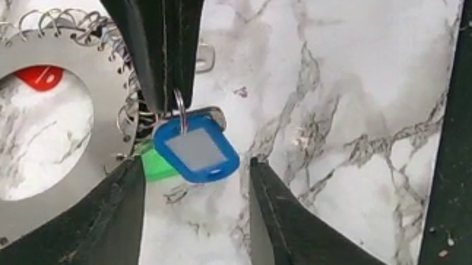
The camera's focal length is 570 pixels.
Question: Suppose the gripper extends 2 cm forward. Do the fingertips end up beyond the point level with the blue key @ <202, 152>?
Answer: No.

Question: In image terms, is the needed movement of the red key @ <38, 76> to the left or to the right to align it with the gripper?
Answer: Right.

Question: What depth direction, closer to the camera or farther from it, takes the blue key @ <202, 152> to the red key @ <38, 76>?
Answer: Farther.

